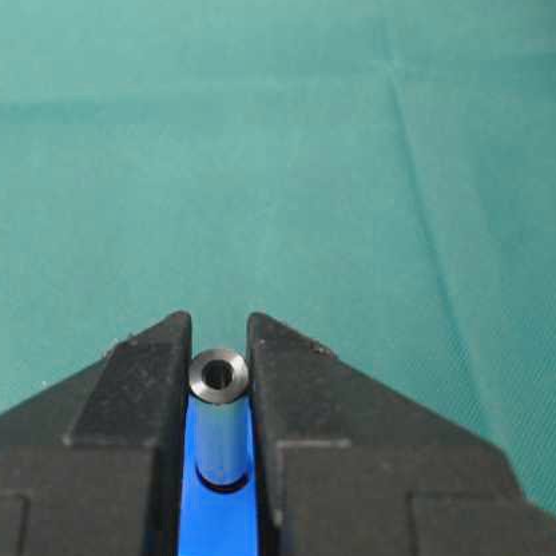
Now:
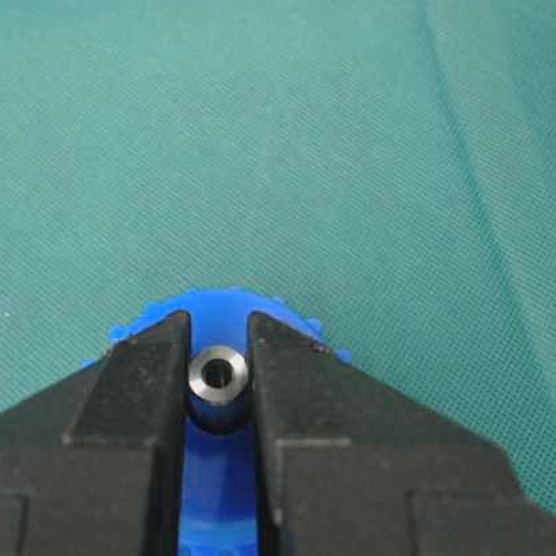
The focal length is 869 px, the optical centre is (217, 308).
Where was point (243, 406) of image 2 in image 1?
moved
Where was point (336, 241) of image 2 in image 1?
[323, 327]
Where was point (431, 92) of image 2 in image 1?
[407, 200]
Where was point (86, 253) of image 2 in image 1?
[111, 332]
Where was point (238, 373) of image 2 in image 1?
moved
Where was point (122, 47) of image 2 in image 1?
[145, 154]
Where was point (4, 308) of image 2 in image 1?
[42, 377]
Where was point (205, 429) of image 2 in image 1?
[212, 486]
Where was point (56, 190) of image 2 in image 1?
[87, 277]
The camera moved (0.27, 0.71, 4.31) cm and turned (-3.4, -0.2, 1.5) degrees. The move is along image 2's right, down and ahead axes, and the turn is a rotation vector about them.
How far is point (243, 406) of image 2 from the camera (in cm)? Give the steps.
In image 1: it moved, so can't triangulate
Depth by eye ≈ 15.1 cm
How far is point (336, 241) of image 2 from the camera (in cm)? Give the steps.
In image 1: (323, 327)
Lens distortion: small
Corrected for the turn = (323, 327) rotated by (3.4, 0.2, -1.5) degrees = (326, 273)
Shift in y = 273 - 241 = 32 px
Pixels from centre = 273 - 308 = -35 px
Depth = (focal length × move down - pixels from centre × move ahead) / shift = (869 × 0.71 - (-35) × 4.31) / 32 = (616.99 - (-150.85)) / 32 = 767.84 / 32 = 24.0 cm
